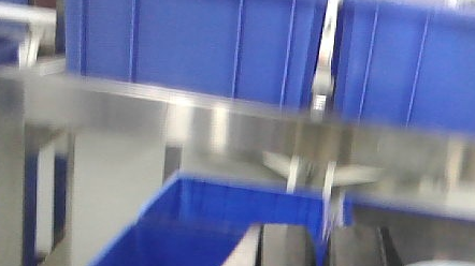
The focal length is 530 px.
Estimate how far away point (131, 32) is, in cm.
65.7
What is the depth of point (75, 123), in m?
0.640
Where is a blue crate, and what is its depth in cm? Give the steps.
Position in the image: (176, 27)
Edge pixels: (65, 8), (317, 49)
Span in the image = sqrt((317 - 65)^2 + (49 - 8)^2) = 255 px
True span ≈ 30.9 cm
Depth = focal length * true span / span in the image = 530 * 30.9 / 255 = 64.2 cm
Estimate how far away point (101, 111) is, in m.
0.637
